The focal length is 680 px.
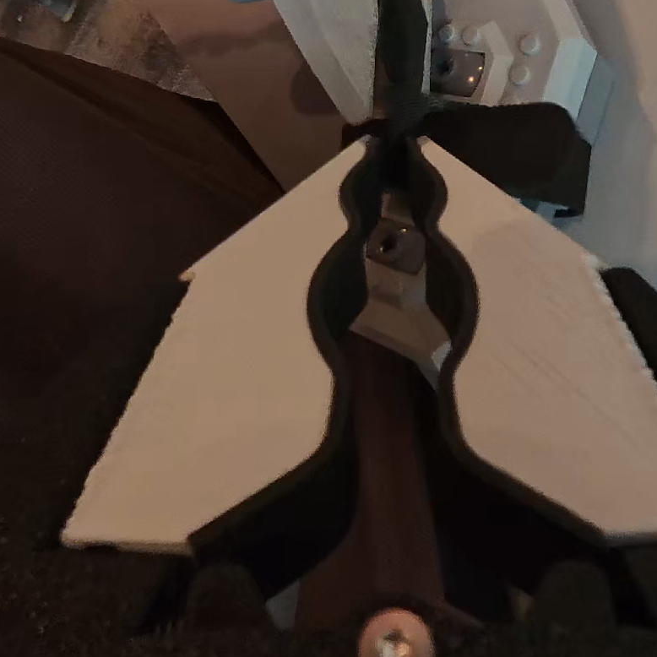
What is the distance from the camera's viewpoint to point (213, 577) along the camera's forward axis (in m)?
0.066

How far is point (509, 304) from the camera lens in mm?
90

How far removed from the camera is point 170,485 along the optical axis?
0.242 feet

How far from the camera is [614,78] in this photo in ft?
0.573

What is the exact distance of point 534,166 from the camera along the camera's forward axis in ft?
0.466

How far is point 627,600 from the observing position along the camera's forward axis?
0.205ft

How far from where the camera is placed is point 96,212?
0.634 ft
